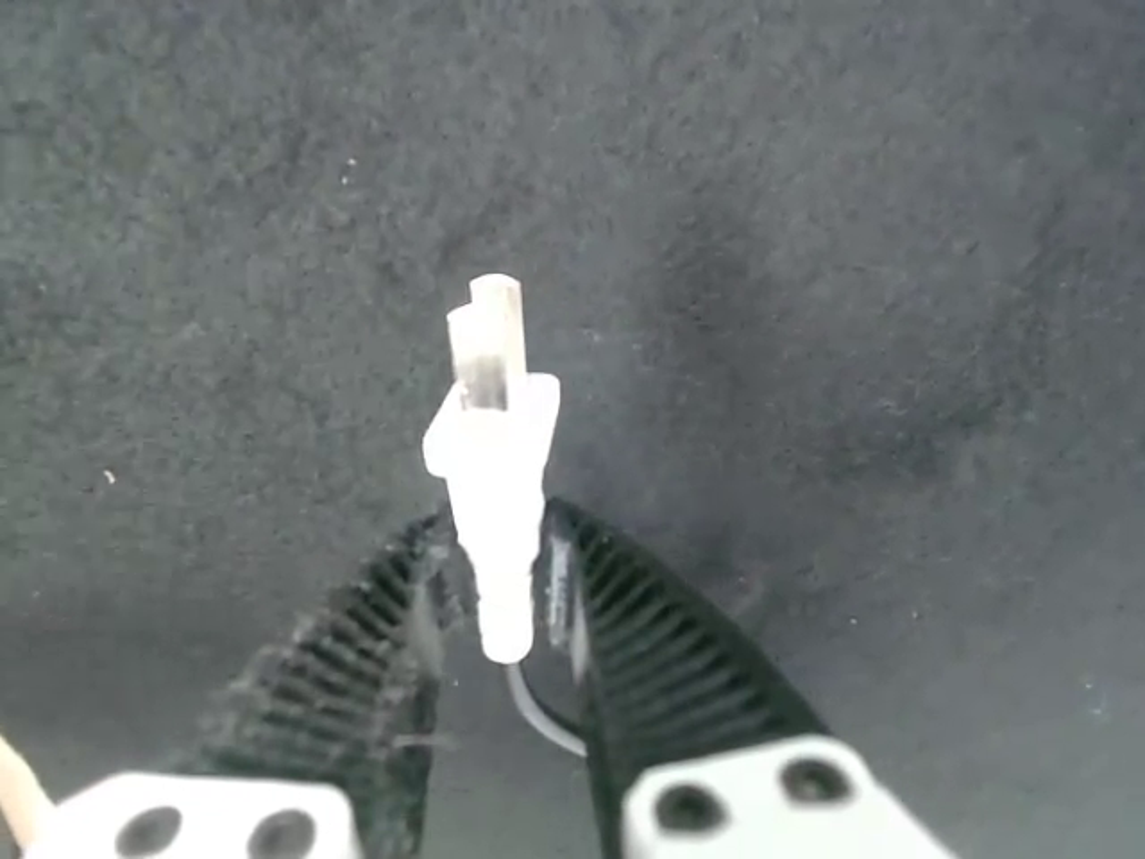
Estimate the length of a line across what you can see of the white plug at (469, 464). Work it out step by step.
Actual size ≈ 1.6 cm
Endpoints: (426, 460), (543, 473)
Size in the image = sqrt((543 - 426)^2 + (473 - 460)^2) = 118 px
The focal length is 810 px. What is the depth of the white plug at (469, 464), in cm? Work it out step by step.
Depth = focal length * actual size / size in the image = 810 * 1.6 / 118 = 11.0 cm
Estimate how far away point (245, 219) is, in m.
0.14
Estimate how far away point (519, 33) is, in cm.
13.5
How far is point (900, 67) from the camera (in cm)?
14.2
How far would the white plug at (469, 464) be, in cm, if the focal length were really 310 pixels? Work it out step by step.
Depth = focal length * actual size / size in the image = 310 * 1.6 / 118 = 4.2 cm
